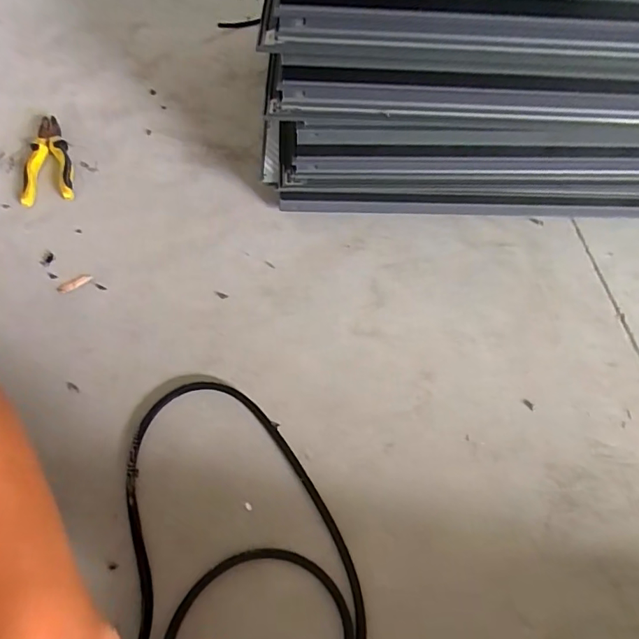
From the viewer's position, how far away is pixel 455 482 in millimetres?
485

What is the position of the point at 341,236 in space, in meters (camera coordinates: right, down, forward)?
(0.031, -0.116, 0.664)

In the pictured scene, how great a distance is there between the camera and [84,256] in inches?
24.77

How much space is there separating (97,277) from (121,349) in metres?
0.114

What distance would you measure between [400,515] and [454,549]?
0.185 feet

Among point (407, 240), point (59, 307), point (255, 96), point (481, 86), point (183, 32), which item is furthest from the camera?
point (183, 32)

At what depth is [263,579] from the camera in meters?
0.433

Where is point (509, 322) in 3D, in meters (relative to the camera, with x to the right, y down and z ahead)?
(0.236, 0.004, 0.588)

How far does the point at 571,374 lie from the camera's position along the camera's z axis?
55.0 cm

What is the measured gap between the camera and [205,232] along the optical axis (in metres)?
0.661

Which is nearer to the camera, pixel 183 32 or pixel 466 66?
pixel 466 66

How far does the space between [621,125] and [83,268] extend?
684mm

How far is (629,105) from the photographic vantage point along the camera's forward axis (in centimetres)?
53.4

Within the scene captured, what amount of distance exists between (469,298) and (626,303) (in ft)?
0.660

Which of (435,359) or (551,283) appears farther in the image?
(551,283)

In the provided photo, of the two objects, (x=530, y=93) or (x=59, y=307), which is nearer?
(x=530, y=93)

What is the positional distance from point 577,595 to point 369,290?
0.384 metres

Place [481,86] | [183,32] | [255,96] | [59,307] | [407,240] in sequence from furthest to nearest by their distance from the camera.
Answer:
[183,32] → [255,96] → [407,240] → [59,307] → [481,86]

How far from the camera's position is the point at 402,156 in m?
0.583

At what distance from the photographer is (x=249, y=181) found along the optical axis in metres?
0.724

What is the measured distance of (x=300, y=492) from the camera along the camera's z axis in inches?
18.95

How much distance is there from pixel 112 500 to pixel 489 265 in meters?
0.532

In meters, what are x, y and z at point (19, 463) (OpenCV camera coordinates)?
(-0.171, 0.082, 0.269)
